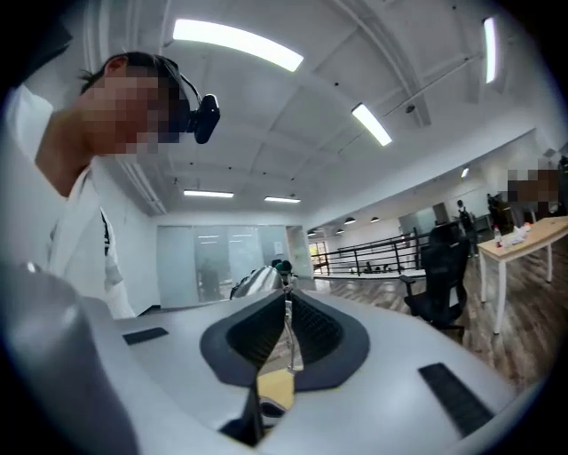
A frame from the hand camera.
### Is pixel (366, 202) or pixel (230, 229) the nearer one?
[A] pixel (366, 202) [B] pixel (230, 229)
[A]

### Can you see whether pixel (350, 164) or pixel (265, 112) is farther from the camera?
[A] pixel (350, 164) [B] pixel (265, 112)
[A]

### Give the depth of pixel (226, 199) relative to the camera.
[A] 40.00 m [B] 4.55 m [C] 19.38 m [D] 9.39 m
[B]

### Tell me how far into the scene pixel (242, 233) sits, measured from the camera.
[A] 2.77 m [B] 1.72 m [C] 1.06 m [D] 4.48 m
[D]

